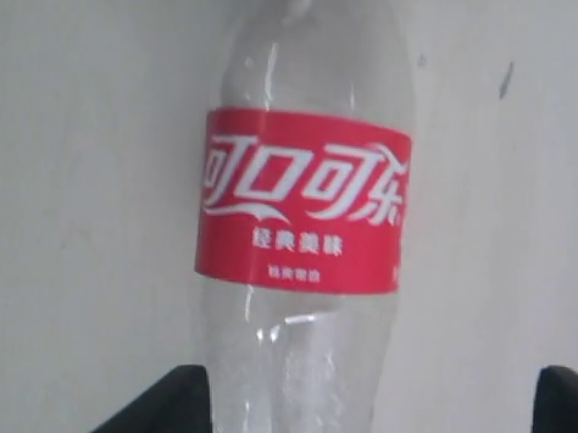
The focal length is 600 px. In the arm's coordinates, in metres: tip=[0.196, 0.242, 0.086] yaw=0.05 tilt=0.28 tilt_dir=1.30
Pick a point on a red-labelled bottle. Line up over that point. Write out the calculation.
Red-labelled bottle: pixel (301, 220)
Going straight down, the gripper lands at: (343, 306)
Error right in the image ≈ -0.016 m
Error up in the image ≈ 0.036 m
Image right, in the arm's axes = (cos(yaw), sin(yaw)) = (cos(0.05), sin(0.05)) = (0.999, 0.050)
Image up, in the arm's axes = (-sin(yaw), cos(yaw)) = (-0.050, 0.999)
Move = error right × image right + error up × image up = -0.016 × (0.999, 0.050) + 0.036 × (-0.050, 0.999) = (-0.018, 0.035) m
Target = tip + move = (0.196, 0.242) + (-0.018, 0.035) = (0.178, 0.277) m
Distance to move = √((-0.018)² + 0.035²) = 0.039 m
Already lined up (within 0.02 m)? 0.039 ≥ 0.02, so no
